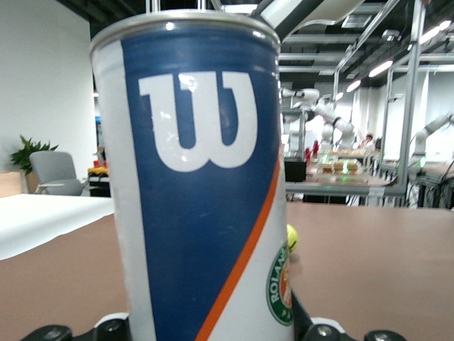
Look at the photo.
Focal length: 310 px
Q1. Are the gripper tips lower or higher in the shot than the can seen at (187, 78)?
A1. Lower

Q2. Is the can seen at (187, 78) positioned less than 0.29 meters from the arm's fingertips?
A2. Yes

